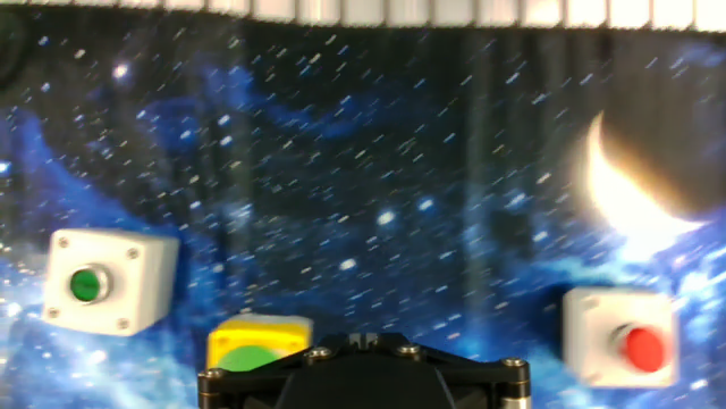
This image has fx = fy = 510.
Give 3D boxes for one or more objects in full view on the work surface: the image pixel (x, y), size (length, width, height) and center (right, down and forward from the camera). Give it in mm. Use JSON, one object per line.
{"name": "white box red button", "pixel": [613, 337], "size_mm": [74, 73, 64], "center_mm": [194, 100, 388]}

